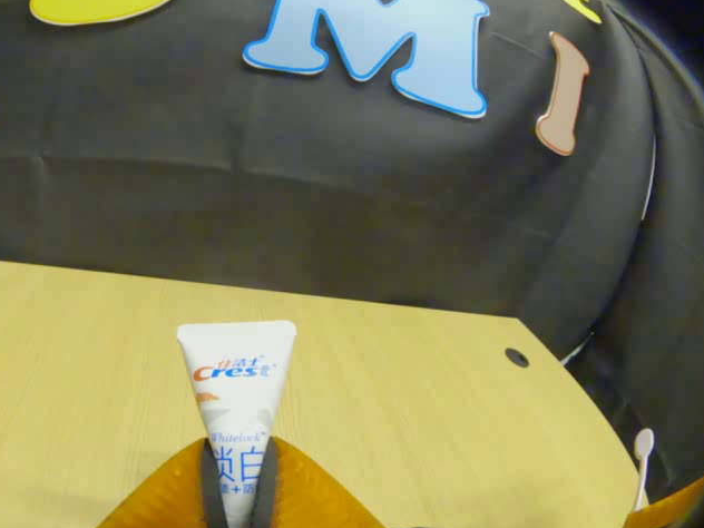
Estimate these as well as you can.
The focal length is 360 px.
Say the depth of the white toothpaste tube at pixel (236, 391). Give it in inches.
I'd estimate 5 in.

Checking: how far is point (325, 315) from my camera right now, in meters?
Approximately 0.54 m.

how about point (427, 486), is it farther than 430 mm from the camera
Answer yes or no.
no

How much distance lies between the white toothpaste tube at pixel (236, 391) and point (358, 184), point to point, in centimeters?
approx 48 cm

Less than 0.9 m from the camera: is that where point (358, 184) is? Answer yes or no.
yes

